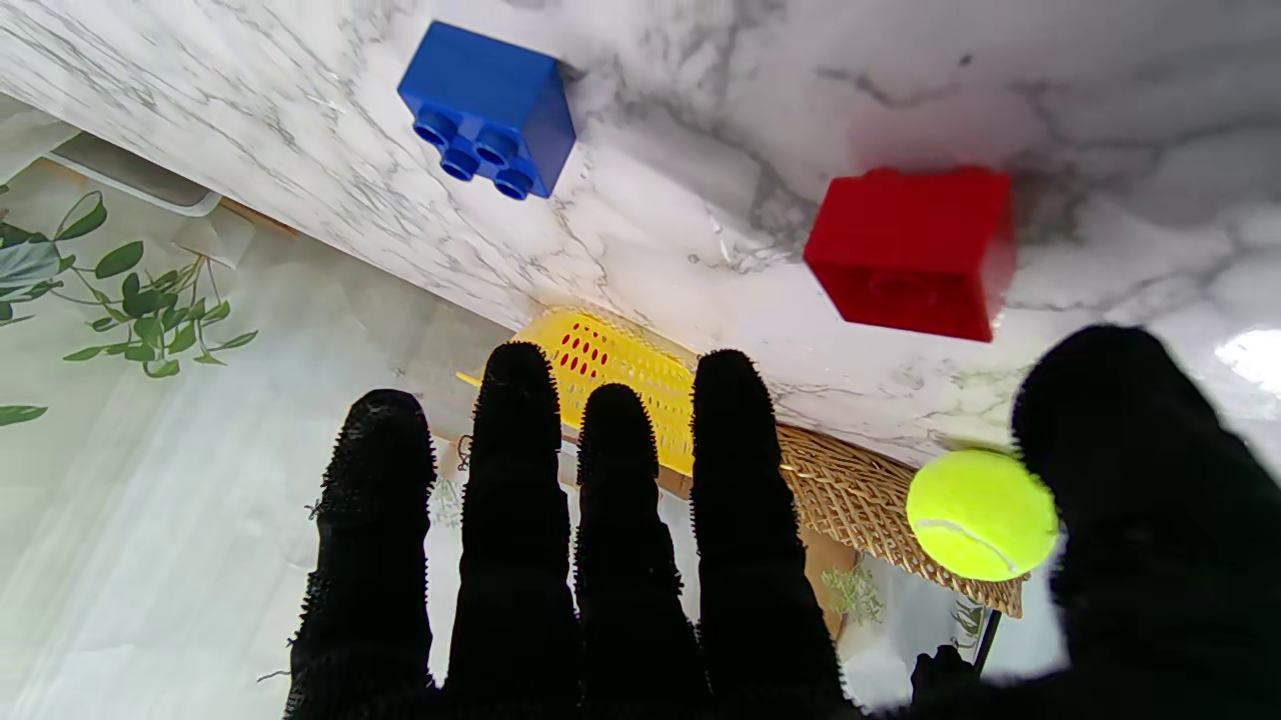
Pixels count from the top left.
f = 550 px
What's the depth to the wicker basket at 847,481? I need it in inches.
around 16.2 inches
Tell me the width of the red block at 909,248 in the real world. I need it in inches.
around 1.5 inches
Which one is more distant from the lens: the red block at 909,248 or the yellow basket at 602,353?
the yellow basket
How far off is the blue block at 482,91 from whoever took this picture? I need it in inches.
around 4.7 inches
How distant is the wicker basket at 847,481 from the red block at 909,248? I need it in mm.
around 349 millimeters
